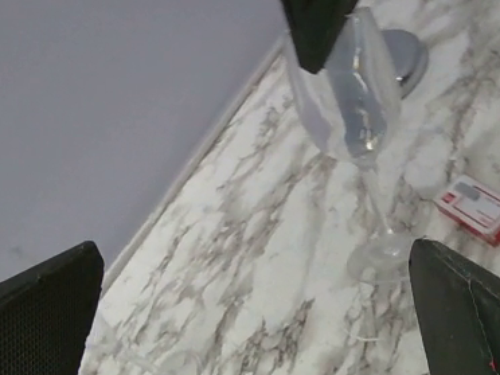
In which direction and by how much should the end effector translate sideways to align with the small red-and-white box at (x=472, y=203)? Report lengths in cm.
right by 17
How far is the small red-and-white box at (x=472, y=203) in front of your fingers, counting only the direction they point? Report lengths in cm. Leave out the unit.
19
